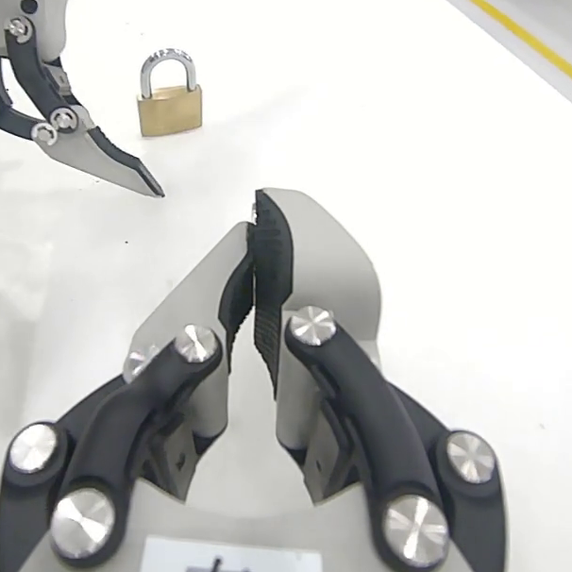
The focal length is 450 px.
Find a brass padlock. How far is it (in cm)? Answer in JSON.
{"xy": [173, 108], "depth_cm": 31.1}
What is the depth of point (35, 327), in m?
0.227
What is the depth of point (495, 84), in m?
0.398
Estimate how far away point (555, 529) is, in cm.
18.5
